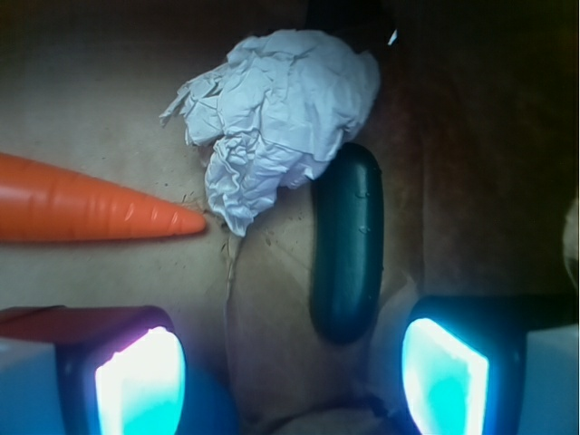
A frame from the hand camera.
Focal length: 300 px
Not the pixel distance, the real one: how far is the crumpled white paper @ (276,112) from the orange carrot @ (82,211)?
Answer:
6.3 cm
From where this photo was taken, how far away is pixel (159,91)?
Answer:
10.6 cm
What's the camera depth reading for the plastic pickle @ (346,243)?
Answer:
10.6 cm
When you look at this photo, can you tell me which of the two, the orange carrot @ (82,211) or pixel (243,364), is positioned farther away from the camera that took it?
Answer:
pixel (243,364)
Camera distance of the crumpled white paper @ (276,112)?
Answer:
6.8 cm
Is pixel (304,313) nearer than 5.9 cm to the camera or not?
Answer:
no
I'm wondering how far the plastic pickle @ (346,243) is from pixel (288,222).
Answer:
2.4 cm
